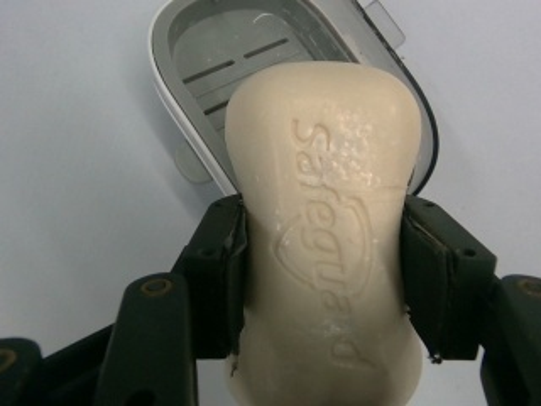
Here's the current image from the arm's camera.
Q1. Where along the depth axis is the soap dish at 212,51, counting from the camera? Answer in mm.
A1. 175 millimetres

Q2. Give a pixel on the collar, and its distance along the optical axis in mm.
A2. No collar visible

